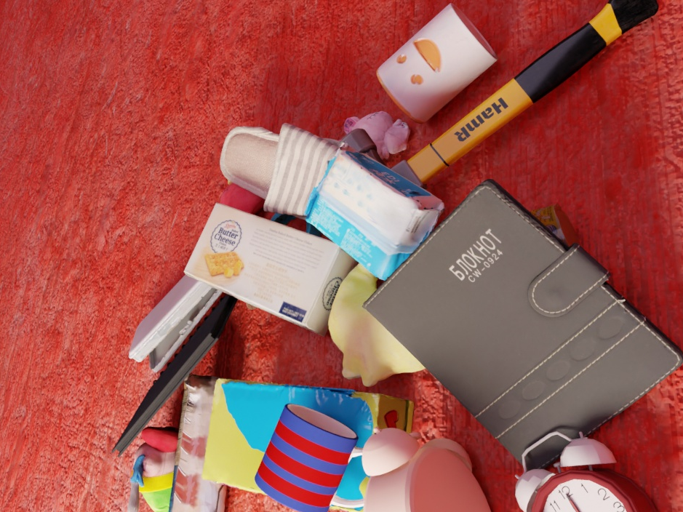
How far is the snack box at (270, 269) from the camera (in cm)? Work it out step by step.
Edges: (199, 236), (335, 295)
Real size ~ 18.6 cm
Size in pixels = sqrt((335 - 199)**2 + (295 - 236)**2) = 148 px
Focal length ~ 670 px
Depth = focal length * real size / size in pixels = 670 * 18.6 / 148 = 84.2 cm
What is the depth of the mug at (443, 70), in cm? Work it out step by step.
Edges: (393, 101), (477, 29)
Real size ~ 12.3 cm
Size in pixels = sqrt((477 - 393)**2 + (101 - 29)**2) = 111 px
Depth = focal length * real size / size in pixels = 670 * 12.3 / 111 = 74.2 cm
